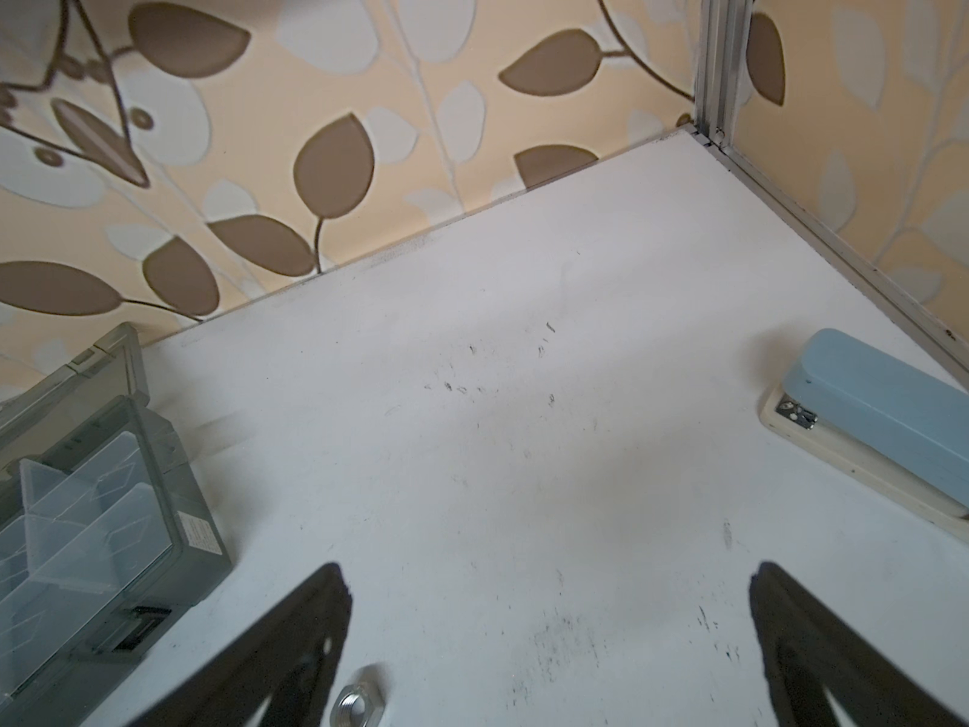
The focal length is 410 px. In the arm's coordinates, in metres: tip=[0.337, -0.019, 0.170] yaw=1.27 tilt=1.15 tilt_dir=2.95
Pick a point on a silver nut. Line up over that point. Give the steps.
Silver nut: pixel (360, 698)
Going straight down, the gripper lands at: (618, 656)
Offset right in the picture ≈ -0.147 m
Offset up in the picture ≈ -0.017 m
Picture right, in the arm's axes = (cos(yaw), sin(yaw)) = (cos(1.27), sin(1.27)) = (0.296, 0.955)
Picture up, in the arm's axes = (-sin(yaw), cos(yaw)) = (-0.955, 0.296)
Move = offset right × picture right + offset up × picture up = -0.147 × (0.296, 0.955) + (-0.017) × (-0.955, 0.296) = (-0.027, -0.145) m
New position = tip + move = (0.337, -0.019) + (-0.027, -0.145) = (0.310, -0.164) m
Length of the move = √((-0.027)² + (-0.145)²) = 0.147 m
Lined up before the move (within 0.02 m)? 0.147 ≥ 0.02, so no
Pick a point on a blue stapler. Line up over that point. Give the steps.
Blue stapler: pixel (961, 466)
Going straight down, the gripper lands at: (618, 656)
Offset right in the picture ≈ 0.170 m
Offset up in the picture ≈ 0.061 m
Picture right, in the arm's axes = (cos(yaw), sin(yaw)) = (cos(1.27), sin(1.27)) = (0.296, 0.955)
Picture up, in the arm's axes = (-sin(yaw), cos(yaw)) = (-0.955, 0.296)
Move = offset right × picture right + offset up × picture up = 0.170 × (0.296, 0.955) + 0.061 × (-0.955, 0.296) = (-0.008, 0.180) m
New position = tip + move = (0.337, -0.019) + (-0.008, 0.180) = (0.329, 0.161) m
Length of the move = √((-0.008)² + 0.180²) = 0.180 m
Lined up before the move (within 0.02 m)? 0.180 ≥ 0.02, so no
